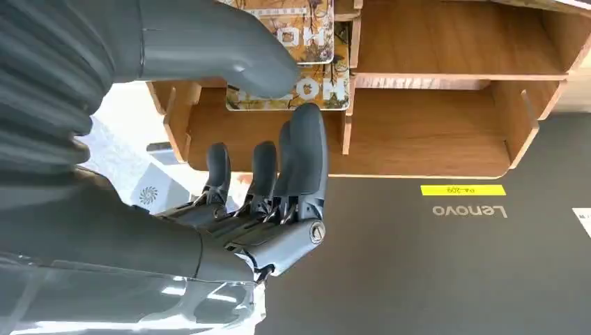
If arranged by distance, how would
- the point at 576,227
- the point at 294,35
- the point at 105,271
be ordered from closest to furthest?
1. the point at 105,271
2. the point at 294,35
3. the point at 576,227

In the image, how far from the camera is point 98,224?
6.8 centimetres

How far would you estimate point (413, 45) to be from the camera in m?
0.159

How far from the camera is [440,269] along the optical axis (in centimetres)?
24.7

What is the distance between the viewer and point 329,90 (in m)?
0.132

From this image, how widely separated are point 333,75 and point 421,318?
194 millimetres

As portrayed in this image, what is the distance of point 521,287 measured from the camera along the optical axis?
23.0 cm

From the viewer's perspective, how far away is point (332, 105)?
5.13 inches

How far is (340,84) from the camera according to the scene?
0.435ft

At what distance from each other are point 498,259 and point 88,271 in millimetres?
284

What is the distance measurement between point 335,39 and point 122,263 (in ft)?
0.400

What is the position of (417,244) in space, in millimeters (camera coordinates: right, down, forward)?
(107, 65, 264)

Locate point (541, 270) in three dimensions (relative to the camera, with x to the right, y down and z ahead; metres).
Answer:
(0.195, 0.080, 0.237)

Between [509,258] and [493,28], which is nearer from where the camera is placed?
[493,28]

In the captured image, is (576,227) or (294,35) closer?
(294,35)

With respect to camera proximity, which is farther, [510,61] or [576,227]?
[576,227]

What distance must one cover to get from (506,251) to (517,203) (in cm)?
5.7

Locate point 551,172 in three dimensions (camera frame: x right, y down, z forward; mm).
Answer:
(256, 2, 299)

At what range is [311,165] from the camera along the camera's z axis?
13.3 cm

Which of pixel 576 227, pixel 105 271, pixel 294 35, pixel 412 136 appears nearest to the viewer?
pixel 105 271

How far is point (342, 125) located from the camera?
0.185 meters

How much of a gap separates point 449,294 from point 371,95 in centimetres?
16.5

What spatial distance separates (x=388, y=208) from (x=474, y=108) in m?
0.127
